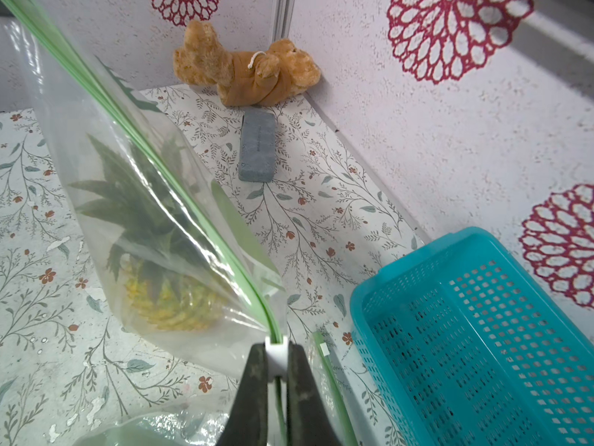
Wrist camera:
From the camera's viewpoint, the closer of the spot at column 440, row 396 and the spot at column 219, row 410 is the spot at column 219, row 410.
The spot at column 381, row 120 has a depth from the camera of fifty-four centimetres.
Relative to the camera, the spot at column 492, row 316 sits at a depth of forty-one centimetres.
Measured from the camera, the spot at column 55, row 363 is twenty-eight centimetres away.
The spot at column 368, row 427 is at a depth of thirty-three centimetres.
In the real scene, the spot at column 492, row 316 and the spot at column 440, row 396 are separated by fourteen centimetres, point to point.
